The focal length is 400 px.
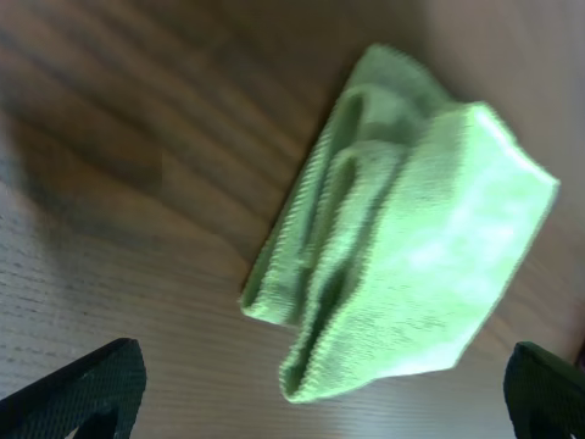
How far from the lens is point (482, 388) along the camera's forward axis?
334 millimetres

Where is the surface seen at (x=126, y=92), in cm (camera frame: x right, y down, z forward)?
(-5.0, -3.8, 12.2)

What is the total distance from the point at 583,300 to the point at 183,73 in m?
0.47

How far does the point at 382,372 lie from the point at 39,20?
0.582 ft

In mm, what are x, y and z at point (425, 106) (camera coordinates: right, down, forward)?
(63, -53, 183)

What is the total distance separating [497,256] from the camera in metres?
0.20

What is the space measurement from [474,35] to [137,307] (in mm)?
198

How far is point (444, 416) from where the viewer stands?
1.023ft

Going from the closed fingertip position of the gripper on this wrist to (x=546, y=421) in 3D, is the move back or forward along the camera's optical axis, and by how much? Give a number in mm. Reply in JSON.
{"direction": "back", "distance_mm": 19}

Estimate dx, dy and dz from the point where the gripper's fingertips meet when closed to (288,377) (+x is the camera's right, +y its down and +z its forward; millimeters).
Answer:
(-8, 29, 62)

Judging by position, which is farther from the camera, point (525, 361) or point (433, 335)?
point (433, 335)

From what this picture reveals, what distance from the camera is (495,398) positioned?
0.36 m

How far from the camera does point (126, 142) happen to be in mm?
127

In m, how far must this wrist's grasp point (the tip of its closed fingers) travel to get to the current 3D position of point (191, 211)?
0.07

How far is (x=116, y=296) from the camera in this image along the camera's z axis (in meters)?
0.14

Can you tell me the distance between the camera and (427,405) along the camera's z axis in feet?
0.95

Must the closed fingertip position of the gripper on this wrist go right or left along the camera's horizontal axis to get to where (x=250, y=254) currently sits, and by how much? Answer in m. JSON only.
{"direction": "left", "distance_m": 0.023}

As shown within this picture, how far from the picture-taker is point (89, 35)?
11.3cm

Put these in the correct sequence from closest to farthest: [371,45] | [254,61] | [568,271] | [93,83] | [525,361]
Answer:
1. [525,361]
2. [93,83]
3. [254,61]
4. [371,45]
5. [568,271]

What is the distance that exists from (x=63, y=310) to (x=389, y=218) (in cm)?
11.6

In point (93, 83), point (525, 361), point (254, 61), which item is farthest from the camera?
point (254, 61)

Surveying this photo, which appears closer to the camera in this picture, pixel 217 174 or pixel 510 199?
pixel 217 174

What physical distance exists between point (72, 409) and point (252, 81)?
4.34 inches

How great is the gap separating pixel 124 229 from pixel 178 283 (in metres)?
0.03

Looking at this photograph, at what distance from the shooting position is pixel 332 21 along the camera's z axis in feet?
0.49

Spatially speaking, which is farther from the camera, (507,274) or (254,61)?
(507,274)

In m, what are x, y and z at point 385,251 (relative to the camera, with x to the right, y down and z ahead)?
(0.038, 0.013, 0.157)
